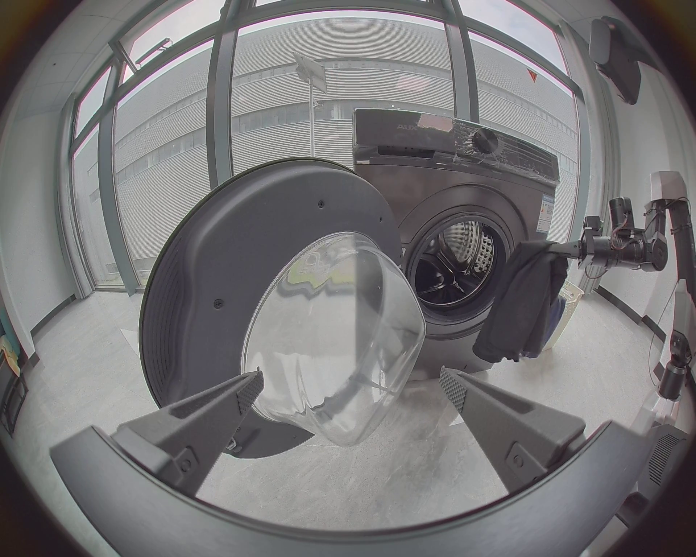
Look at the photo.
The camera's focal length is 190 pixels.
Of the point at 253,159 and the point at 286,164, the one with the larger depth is the point at 253,159.
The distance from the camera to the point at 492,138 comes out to 28.7 centimeters.
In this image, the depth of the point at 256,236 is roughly 13.5 centimeters.
